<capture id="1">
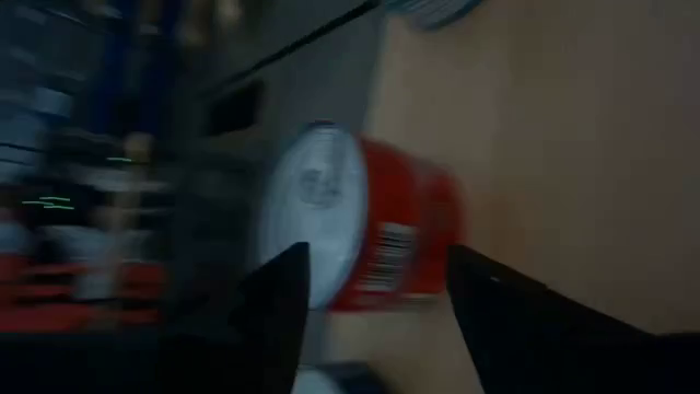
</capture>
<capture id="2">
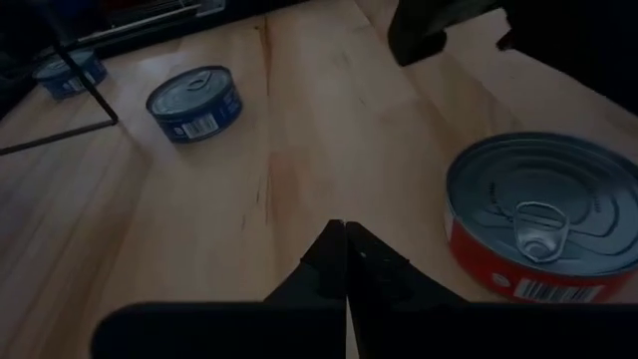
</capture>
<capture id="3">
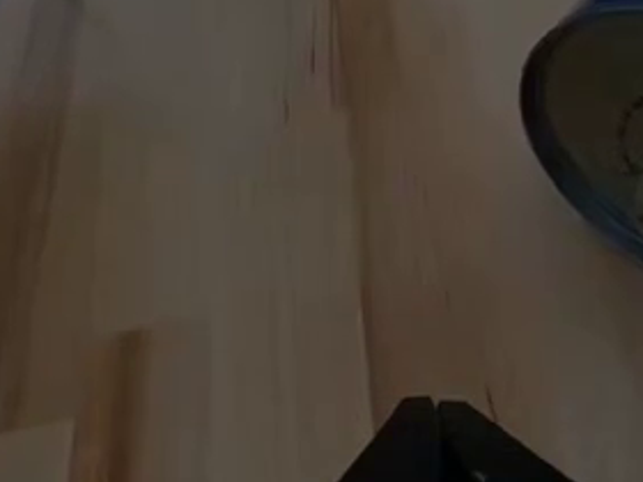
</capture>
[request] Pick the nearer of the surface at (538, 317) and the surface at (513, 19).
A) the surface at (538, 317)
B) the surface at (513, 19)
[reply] A)
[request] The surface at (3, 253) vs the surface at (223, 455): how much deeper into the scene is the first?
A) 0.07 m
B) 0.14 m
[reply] A)
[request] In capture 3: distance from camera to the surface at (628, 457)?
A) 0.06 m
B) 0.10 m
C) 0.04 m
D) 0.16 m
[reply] D)
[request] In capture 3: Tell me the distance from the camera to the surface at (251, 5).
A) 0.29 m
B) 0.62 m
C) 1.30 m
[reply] A)
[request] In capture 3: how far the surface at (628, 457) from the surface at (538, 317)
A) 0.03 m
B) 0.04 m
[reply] B)
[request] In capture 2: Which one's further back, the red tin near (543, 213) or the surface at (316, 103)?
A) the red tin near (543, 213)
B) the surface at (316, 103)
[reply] B)
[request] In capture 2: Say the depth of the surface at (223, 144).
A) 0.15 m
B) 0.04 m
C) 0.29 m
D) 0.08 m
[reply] C)
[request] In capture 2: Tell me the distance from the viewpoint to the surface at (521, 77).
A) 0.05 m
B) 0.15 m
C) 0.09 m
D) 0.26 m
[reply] D)
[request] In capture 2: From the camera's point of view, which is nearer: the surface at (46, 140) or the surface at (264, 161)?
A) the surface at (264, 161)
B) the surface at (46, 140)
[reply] A)
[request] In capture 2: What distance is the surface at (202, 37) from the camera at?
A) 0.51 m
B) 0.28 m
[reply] A)
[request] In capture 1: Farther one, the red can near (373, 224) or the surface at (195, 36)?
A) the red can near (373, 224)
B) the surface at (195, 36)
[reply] B)
